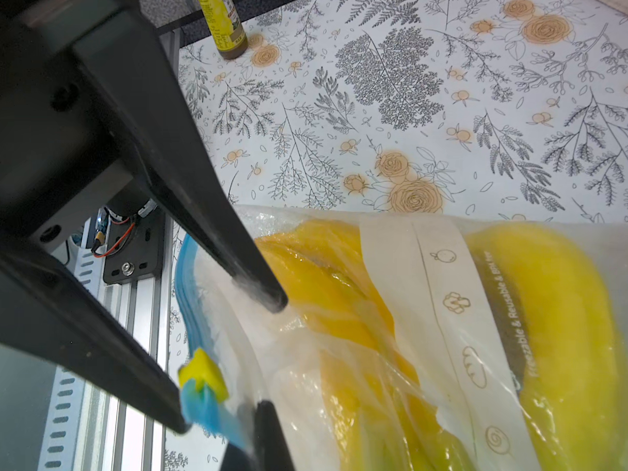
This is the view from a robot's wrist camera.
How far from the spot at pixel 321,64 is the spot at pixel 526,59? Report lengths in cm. 20.9 centimeters
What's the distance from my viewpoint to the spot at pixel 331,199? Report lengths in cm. 35.4 centimeters
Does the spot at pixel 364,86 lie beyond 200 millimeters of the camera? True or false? True
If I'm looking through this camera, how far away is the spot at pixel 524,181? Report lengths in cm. 33.3 centimeters
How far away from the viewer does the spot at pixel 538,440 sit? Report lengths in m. 0.173 meters
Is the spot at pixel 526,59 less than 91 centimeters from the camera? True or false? True
